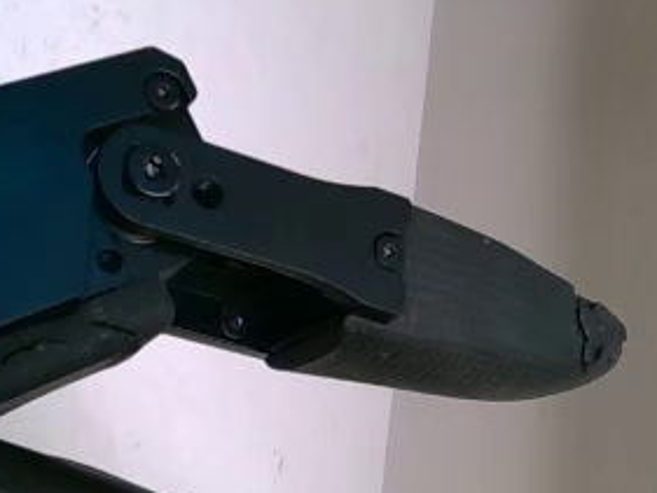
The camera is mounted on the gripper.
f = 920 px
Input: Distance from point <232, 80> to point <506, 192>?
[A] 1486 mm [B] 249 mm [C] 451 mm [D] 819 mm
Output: [C] 451 mm
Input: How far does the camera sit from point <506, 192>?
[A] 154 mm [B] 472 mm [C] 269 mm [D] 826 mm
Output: [D] 826 mm
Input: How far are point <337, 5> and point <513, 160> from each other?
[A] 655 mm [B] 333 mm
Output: [B] 333 mm
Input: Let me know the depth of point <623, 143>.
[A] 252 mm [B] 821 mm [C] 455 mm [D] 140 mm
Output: [B] 821 mm
